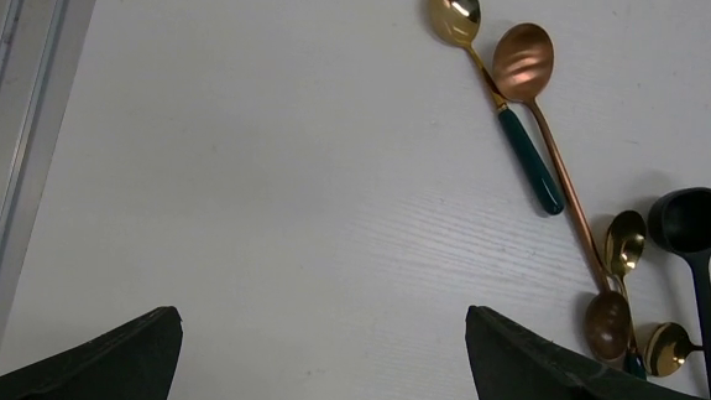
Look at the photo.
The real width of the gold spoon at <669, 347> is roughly 4.0 cm.
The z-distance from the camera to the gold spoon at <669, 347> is 33.5 cm.
